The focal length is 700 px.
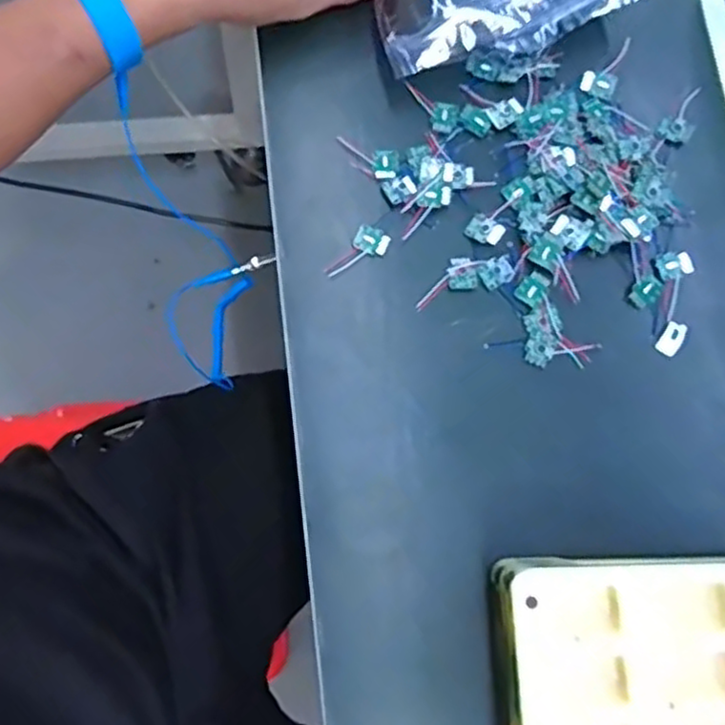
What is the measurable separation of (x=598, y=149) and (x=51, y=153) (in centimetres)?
87.7

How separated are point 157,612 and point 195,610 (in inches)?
1.07

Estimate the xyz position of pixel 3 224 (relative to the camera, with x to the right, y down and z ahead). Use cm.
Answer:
(-61.5, -23.6, 113.6)

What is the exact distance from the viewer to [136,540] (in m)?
0.48

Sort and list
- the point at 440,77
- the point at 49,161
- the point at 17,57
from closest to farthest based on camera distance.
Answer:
the point at 17,57, the point at 440,77, the point at 49,161

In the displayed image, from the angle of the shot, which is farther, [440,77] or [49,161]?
[49,161]

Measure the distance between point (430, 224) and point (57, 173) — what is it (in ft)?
2.78

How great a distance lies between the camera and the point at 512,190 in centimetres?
44.2

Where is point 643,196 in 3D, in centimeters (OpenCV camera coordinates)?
(16.9, -10.2, 43.8)

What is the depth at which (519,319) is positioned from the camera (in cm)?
43.1

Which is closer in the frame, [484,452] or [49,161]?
[484,452]

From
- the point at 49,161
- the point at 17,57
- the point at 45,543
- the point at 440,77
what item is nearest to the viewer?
the point at 17,57

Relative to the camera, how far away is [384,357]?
1.423ft

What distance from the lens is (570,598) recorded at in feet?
1.19

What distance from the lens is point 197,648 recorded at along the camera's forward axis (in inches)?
18.36

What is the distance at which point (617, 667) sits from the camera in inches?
14.18

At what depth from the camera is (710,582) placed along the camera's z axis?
36.9cm

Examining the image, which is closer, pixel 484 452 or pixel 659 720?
pixel 659 720

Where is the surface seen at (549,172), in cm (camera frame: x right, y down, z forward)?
(11.5, -11.9, 44.2)

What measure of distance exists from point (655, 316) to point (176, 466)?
334 mm

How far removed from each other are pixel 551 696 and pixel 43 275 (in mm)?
1062

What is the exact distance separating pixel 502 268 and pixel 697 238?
125mm

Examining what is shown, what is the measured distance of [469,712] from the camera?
38.9 cm
